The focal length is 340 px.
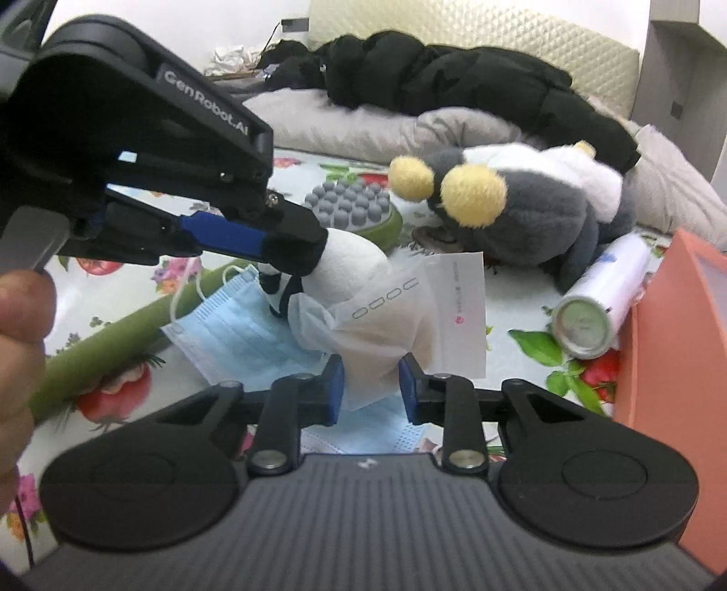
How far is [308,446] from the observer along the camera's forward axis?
0.174 metres

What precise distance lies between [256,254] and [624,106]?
2.030m

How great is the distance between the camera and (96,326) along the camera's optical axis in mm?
220

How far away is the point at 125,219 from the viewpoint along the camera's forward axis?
4.77 inches

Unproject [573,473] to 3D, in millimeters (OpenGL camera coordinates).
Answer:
(37, -35, -45)

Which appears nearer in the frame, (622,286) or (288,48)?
(622,286)

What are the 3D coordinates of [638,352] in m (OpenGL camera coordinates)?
(0.212, -0.056, -0.199)

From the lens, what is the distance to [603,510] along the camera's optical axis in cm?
3.5

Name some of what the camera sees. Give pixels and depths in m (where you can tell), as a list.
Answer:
- panda [350,264]: 0.179 m
- translucent white pouch [400,323]: 0.140 m
- white can [600,300]: 0.213 m
- orange box [677,346]

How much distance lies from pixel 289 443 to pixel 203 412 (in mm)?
30

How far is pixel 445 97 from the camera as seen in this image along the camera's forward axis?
490 mm

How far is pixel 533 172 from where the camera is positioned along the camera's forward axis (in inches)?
9.98

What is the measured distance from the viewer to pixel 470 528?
3.9 centimetres

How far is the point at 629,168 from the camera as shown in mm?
393

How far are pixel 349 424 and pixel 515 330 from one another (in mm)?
157

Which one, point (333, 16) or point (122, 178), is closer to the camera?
point (122, 178)

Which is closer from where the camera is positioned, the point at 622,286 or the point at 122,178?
the point at 122,178

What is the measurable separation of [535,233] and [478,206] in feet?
0.185
